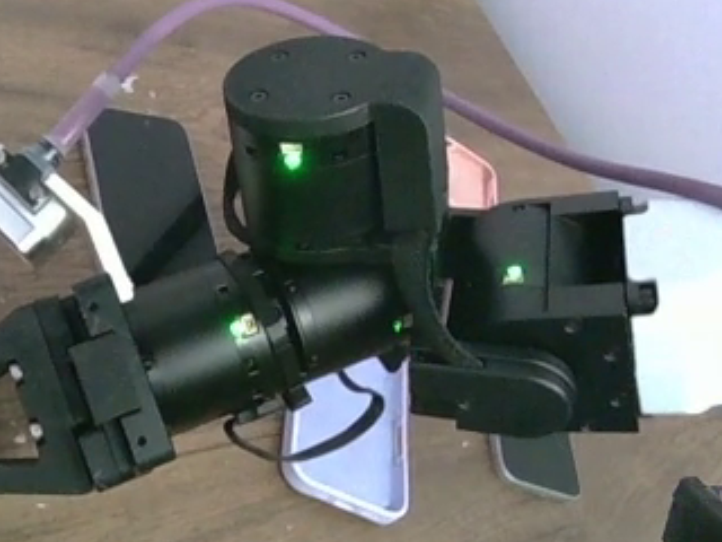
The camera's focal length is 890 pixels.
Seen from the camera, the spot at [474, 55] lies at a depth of 87.6cm.
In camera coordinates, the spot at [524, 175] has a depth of 80.1cm.
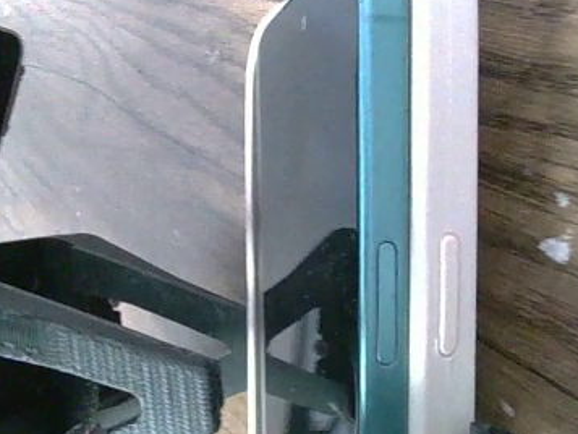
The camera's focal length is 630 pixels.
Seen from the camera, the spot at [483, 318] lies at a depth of 11.5cm.
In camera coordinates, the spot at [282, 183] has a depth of 13.0cm.
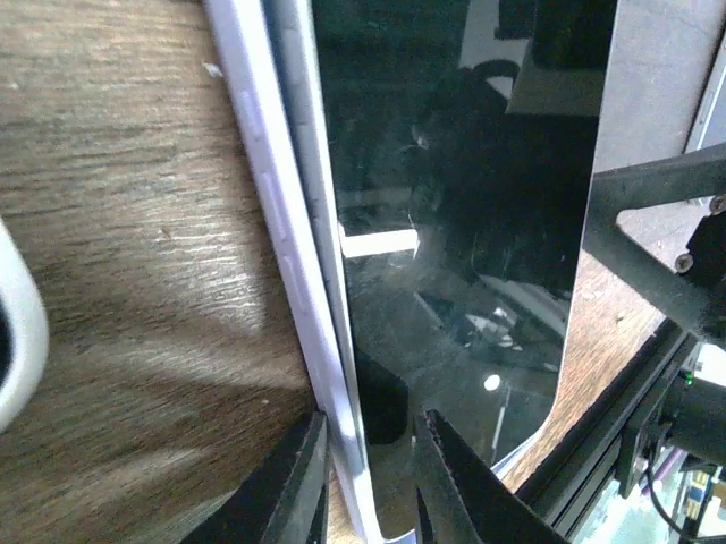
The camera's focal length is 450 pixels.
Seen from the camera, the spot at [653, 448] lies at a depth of 34.8cm.
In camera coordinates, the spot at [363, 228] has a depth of 8.0cm.
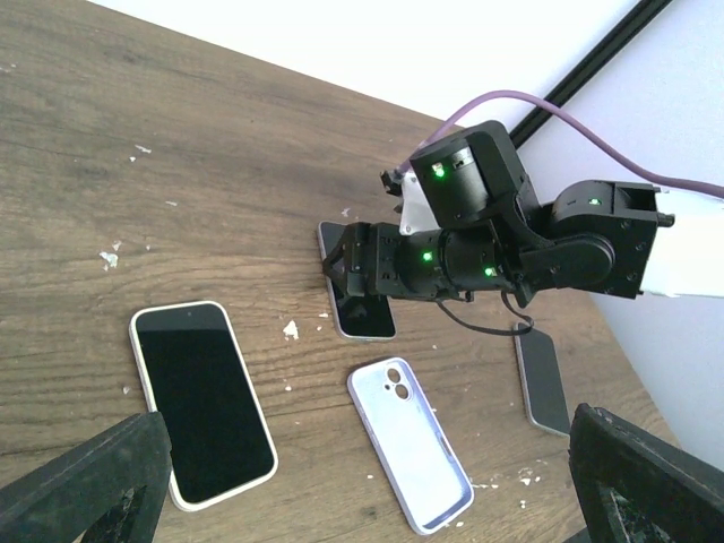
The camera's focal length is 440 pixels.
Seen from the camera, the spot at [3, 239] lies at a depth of 32.4cm.
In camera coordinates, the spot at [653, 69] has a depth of 78.1cm.
